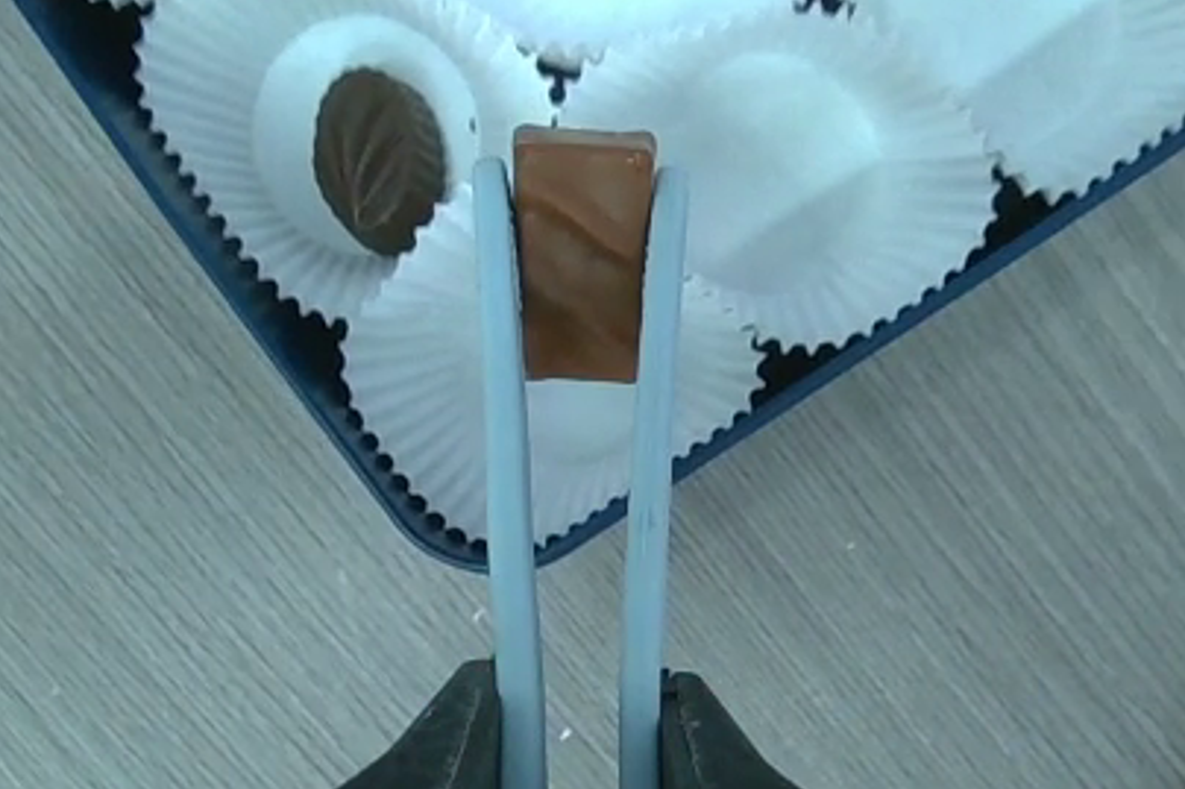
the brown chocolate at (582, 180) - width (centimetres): 1.7
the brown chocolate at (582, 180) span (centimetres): 3.3
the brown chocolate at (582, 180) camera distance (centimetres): 15.6
